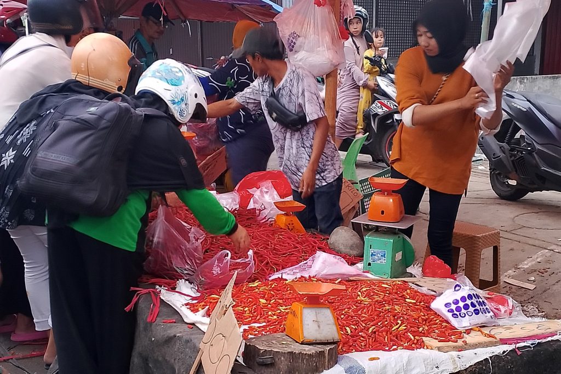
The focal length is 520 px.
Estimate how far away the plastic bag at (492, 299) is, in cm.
231.1
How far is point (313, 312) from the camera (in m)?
1.822
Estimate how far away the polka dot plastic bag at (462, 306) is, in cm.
212.1
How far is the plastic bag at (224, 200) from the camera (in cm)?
363.9
